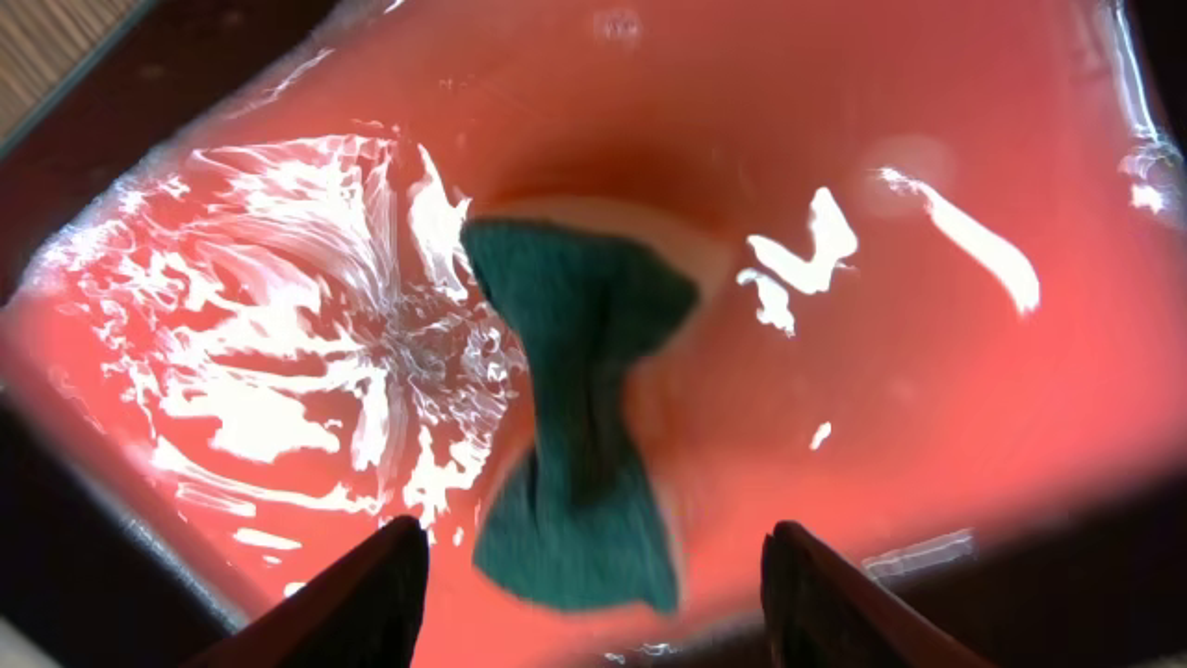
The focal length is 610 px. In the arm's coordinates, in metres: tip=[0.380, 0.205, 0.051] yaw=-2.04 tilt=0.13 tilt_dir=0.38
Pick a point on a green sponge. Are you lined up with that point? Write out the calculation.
Green sponge: pixel (577, 427)
Going straight down, the gripper lands at: (607, 437)
Error right in the picture ~ -0.006 m
Error up in the picture ~ 0.003 m
Picture right, in the arm's axes = (cos(yaw), sin(yaw)) = (cos(-2.04), sin(-2.04)) = (-0.452, -0.892)
Picture up, in the arm's axes = (-sin(yaw), cos(yaw)) = (0.892, -0.452)
Move = error right * picture right + error up * picture up = -0.006 * (-0.452, -0.892) + 0.003 * (0.892, -0.452) = (0.005, 0.004) m
Target = tip + move = (0.380, 0.205) + (0.005, 0.004) = (0.385, 0.209) m
Distance to move = sqrt(0.005**2 + 0.004**2) = 0.006 m
Lined up (within 0.02 m)? 0.006 < 0.02, so yes
